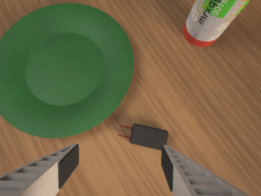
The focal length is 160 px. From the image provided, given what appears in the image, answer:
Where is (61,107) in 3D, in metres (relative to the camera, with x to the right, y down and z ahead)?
(-0.098, 0.013, 0.221)

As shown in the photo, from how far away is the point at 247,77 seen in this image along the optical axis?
0.764 feet

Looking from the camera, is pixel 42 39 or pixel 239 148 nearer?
pixel 239 148

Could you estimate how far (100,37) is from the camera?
9.60 inches

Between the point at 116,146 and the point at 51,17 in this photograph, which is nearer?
the point at 116,146

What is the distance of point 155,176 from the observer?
7.98 inches

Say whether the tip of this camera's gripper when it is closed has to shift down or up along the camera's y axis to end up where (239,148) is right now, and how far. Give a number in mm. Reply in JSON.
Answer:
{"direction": "down", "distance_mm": 25}

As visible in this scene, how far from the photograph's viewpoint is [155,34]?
25.3 cm

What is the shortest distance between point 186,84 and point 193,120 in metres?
0.054

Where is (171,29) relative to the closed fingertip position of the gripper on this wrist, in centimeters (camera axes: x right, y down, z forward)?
(7.5, -15.3, 13.7)

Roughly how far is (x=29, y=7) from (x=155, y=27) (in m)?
0.219

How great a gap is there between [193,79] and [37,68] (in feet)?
0.779

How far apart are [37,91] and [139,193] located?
7.81 inches

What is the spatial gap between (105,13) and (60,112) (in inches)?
6.47

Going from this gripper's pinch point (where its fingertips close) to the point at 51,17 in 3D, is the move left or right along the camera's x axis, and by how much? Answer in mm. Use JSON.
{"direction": "left", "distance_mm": 118}

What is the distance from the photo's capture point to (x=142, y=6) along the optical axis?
0.266 m

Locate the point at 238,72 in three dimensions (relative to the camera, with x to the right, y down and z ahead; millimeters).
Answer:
(163, -38, 235)

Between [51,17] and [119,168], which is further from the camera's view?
[51,17]

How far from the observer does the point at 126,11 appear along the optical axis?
264 mm

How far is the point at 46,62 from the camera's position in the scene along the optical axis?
0.239 meters

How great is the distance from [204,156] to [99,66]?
0.639ft

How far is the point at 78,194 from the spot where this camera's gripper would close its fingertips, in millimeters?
129

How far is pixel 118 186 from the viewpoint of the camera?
0.201 meters

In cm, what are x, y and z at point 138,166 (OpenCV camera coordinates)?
(1.0, 9.0, 20.6)

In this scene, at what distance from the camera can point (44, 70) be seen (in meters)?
0.236
